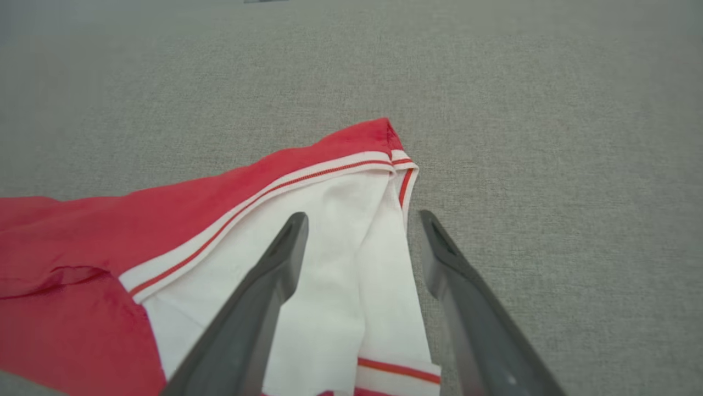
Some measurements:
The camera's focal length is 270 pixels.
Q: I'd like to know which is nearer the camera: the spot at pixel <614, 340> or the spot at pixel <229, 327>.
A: the spot at pixel <229, 327>
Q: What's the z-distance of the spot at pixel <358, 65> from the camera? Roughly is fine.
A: 0.24 meters
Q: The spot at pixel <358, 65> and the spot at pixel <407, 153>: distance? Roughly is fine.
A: 0.10 meters
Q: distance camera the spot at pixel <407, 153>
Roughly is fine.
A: 0.19 meters
